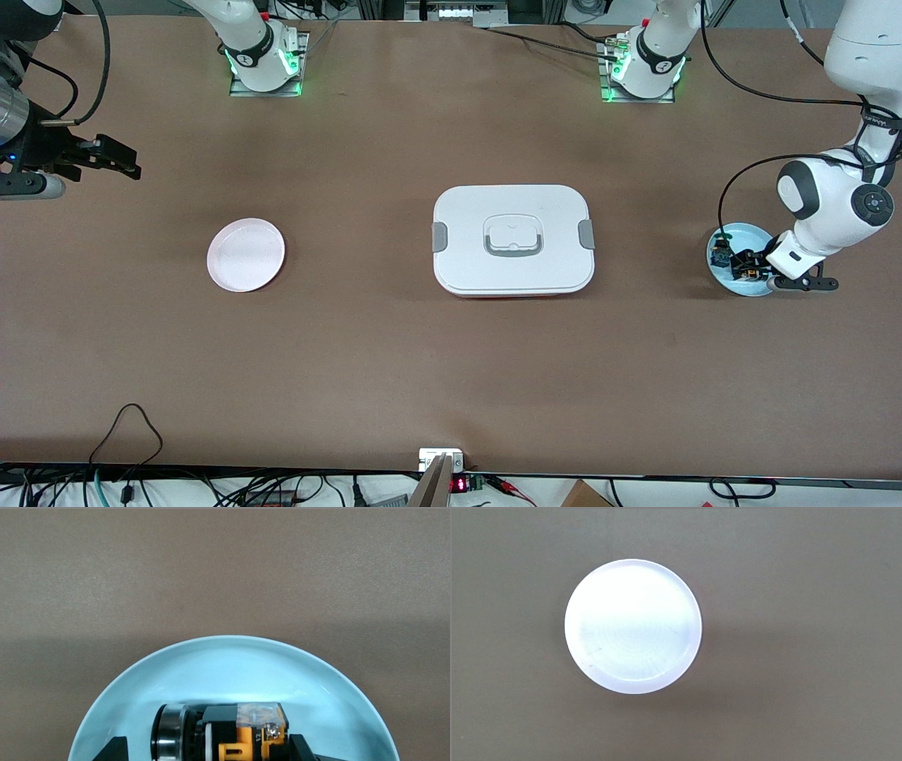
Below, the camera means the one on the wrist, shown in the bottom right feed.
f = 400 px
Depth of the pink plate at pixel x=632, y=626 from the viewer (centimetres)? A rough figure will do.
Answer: 55
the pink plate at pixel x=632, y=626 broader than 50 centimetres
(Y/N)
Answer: N
